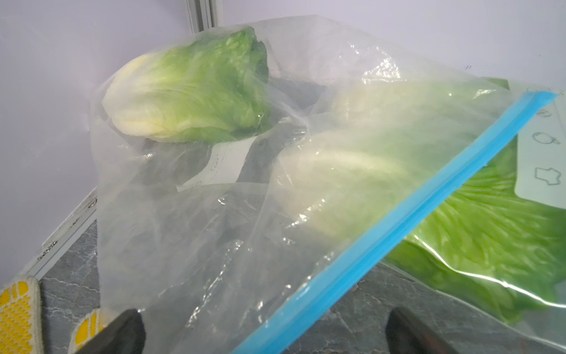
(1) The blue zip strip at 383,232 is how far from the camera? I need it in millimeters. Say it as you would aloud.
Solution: one hundred fourteen millimetres
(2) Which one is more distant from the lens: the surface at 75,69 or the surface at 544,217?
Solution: the surface at 75,69
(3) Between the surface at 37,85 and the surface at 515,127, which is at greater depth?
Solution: the surface at 37,85
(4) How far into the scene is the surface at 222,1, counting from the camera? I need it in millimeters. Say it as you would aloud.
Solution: four hundred eighteen millimetres
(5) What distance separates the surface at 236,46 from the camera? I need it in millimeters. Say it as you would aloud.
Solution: two hundred thirty-seven millimetres
